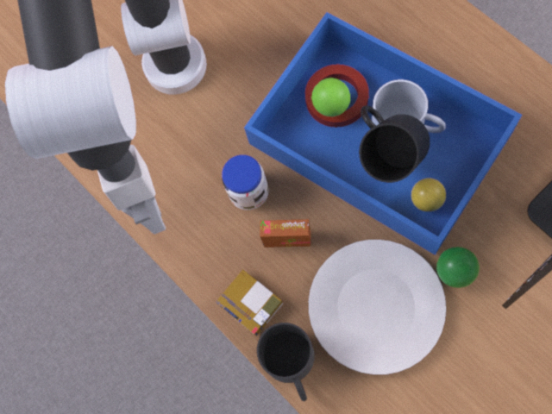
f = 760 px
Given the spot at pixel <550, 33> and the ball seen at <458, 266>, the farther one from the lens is the spot at pixel <550, 33>.
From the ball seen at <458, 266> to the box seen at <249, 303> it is 0.34 m.
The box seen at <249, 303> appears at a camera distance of 1.26 m.
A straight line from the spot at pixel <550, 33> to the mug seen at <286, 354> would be 1.31 m long.
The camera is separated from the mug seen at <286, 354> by 1.25 m.
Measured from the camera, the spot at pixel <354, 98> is 1.37 m away.
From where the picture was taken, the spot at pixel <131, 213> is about 0.87 m away.
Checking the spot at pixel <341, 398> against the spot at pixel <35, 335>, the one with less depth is the spot at pixel <341, 398>.
